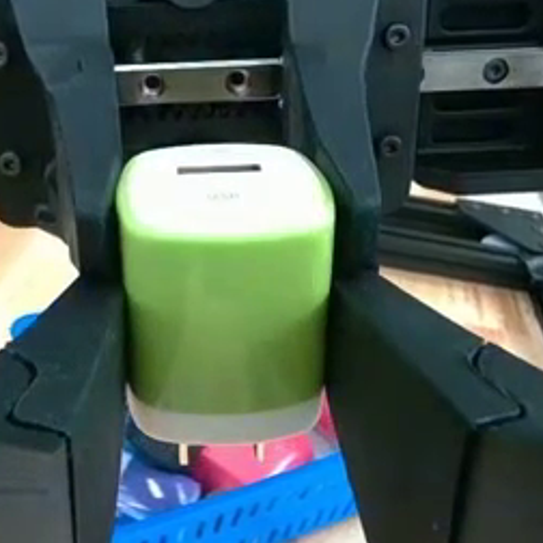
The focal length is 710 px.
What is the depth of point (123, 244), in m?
0.10
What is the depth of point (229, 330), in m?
0.09
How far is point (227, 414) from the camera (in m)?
0.10
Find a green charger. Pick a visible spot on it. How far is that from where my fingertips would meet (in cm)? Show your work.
Where the fingertips would meet: pixel (238, 297), depth ≈ 10.9 cm
Green charger: pixel (225, 203), depth ≈ 9.5 cm
Ahead = object depth - fingertip depth = 9.5 - 10.9 = -1.4 cm
Right of the fingertips ≈ -0.3 cm
Down from the fingertips ≈ -1.5 cm
Straight-line distance = sqrt(ahead^2 + right^2 + down^2) = sqrt((-1.4)^2 + (-0.3)^2 + (-1.5)^2) = 2.1 cm
